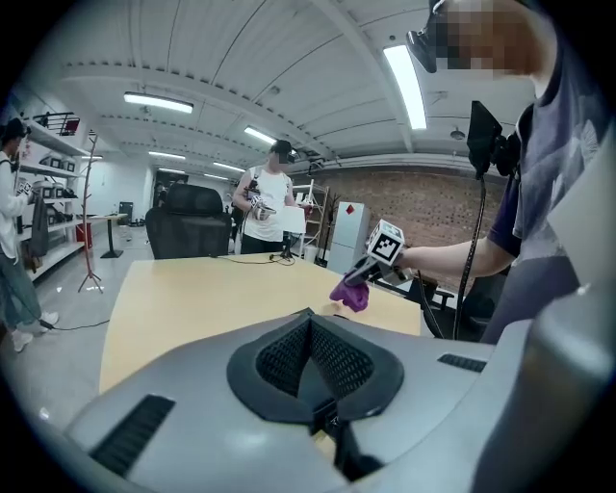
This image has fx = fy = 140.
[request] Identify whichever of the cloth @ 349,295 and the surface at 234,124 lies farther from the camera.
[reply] The surface at 234,124.
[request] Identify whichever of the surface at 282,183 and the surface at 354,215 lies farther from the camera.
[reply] The surface at 354,215.
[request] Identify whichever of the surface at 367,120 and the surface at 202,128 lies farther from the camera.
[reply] The surface at 202,128.
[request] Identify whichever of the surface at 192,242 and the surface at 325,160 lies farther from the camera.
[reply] The surface at 325,160.
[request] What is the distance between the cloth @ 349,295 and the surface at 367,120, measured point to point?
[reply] Just about 282 centimeters.
